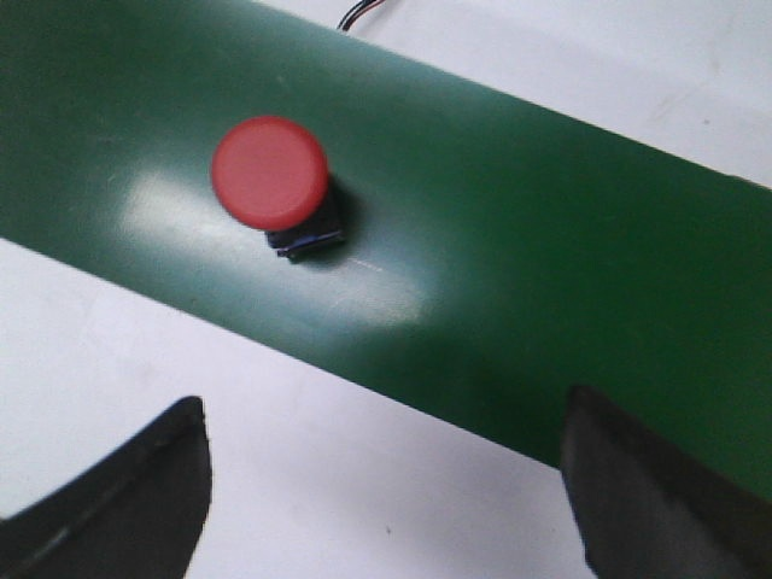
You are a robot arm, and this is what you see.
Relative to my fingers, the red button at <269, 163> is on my left.
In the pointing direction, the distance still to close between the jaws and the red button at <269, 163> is 0.07 m.
